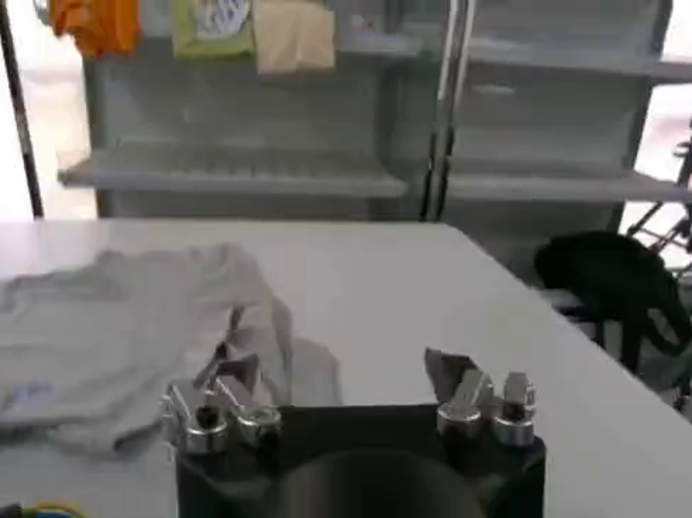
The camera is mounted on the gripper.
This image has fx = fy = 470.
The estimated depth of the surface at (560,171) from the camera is 161.6cm.
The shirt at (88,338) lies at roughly 39.6cm from the camera.
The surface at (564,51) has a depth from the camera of 126.1cm.
